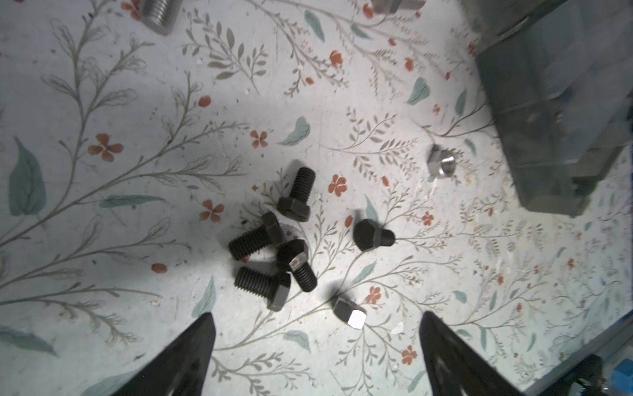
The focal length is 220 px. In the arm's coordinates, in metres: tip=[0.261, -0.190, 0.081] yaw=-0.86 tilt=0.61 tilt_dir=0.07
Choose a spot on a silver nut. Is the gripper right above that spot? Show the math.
Silver nut: at (349, 313)
Spot straight below the gripper: (283, 285)
Gap right in the picture ≈ 0.048 m
Gap up in the picture ≈ -0.025 m
Picture right, in the arm's axes = (cos(yaw), sin(yaw)) = (cos(-0.86), sin(-0.86)) = (0.652, -0.758)
Picture up, in the arm's axes = (-sin(yaw), cos(yaw)) = (0.758, 0.652)
Move = gap right * picture right + gap up * picture up = 0.048 * (0.652, -0.758) + (-0.025) * (0.758, 0.652) = (0.012, -0.053) m
Target = tip + move = (0.261, -0.190) + (0.012, -0.053) = (0.273, -0.243) m
Length of the move = sqrt(0.012^2 + (-0.053)^2) = 0.054 m
Lined up (within 0.02 m)? 0.054 >= 0.02, so no
